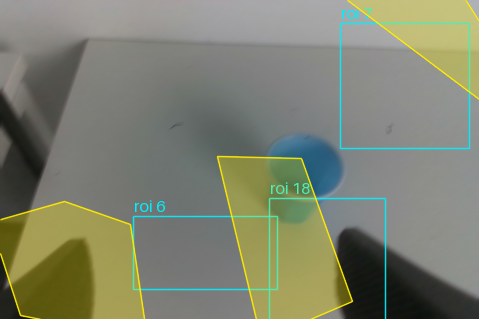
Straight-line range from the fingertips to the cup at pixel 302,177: 32.0 cm.
